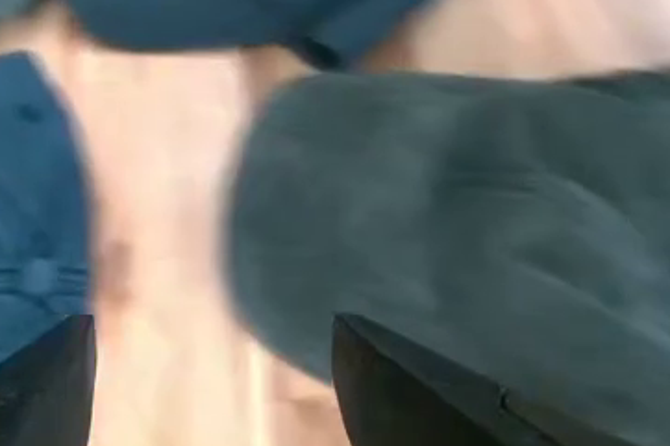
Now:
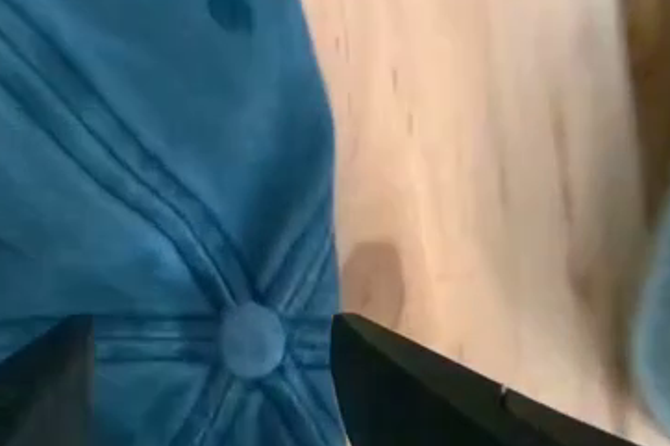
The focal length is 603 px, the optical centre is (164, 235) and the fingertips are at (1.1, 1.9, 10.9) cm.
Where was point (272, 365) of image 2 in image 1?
[47, 292]
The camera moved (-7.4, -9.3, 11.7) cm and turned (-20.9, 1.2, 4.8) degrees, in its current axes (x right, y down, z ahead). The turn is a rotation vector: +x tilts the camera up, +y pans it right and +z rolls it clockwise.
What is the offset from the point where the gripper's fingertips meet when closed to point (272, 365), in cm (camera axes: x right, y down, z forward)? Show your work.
Same point in image 1: (47, 292)
Lens distortion: small
Corrected for the turn = (47, 292) rotated by (20.9, -1.2, -4.8) degrees = (26, 79)
Parallax in y = 79 − 365 = -286 px
Pixels from centre = 79 − 235 = -156 px
Depth = (focal length × move down − pixels from centre × move ahead) ÷ parallax = (603 × (-9.3) − (-156) × 11.7) ÷ (-286) = (-5607.9 − (-1825.2)) ÷ (-286) = -3782.7 ÷ (-286) = 13.2 cm
Right of the camera = (x − centre x) × depth ÷ focal length = (272 − 164) × 13.2 ÷ 603 = 2.4 cm
Down from the camera = (y − centre y) × depth ÷ focal length = (365 − 235) × 13.2 ÷ 603 = 2.8 cm
Offset = (right, down, depth) − fingertips = (2.4, 2.8, 13.2) − (1.1, 1.9, 10.9) = (1.3, 0.9, 2.3) cm
Would closing now pinch that exact spot? no
